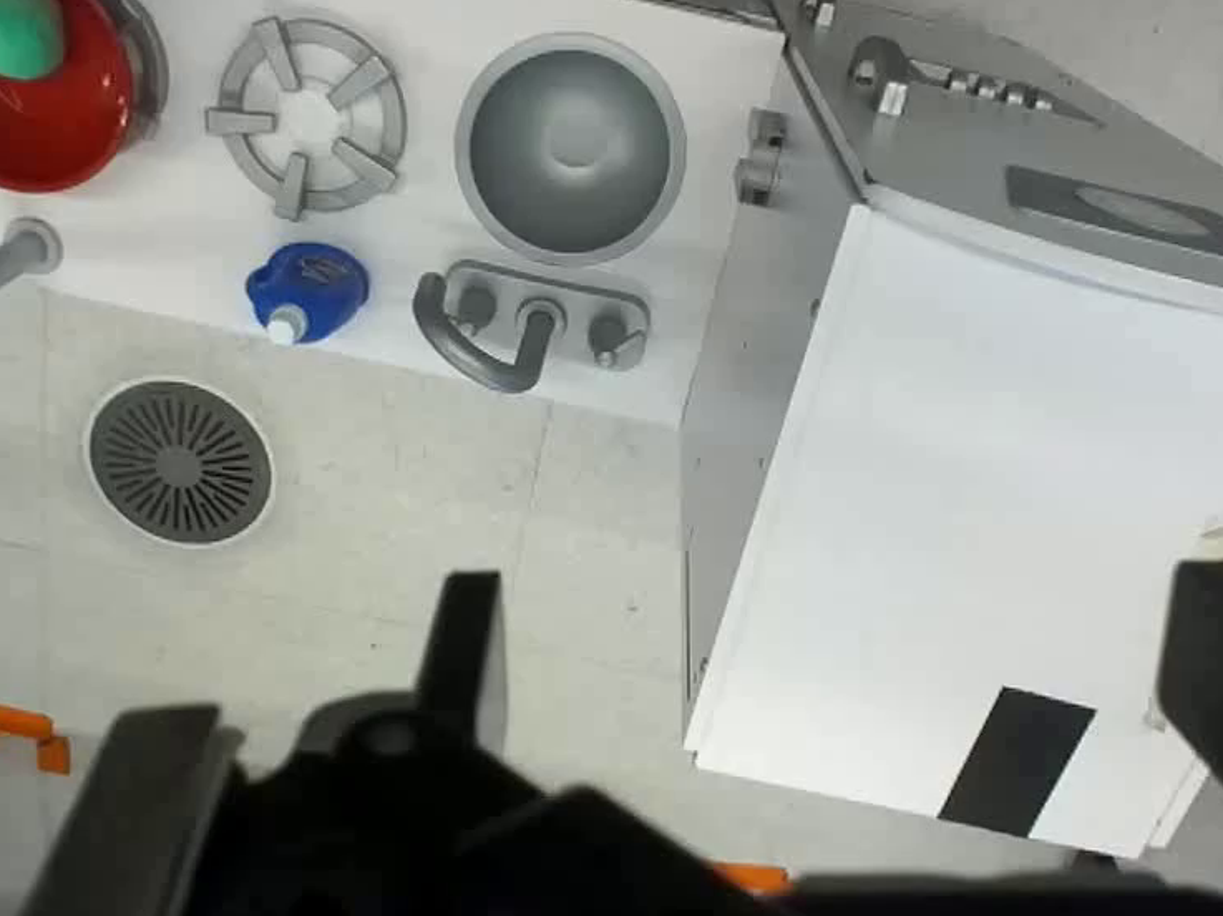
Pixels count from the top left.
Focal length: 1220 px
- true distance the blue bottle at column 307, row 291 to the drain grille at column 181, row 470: 0.760 m
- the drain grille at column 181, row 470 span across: 0.223 m
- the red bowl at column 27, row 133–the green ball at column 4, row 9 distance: 0.101 m
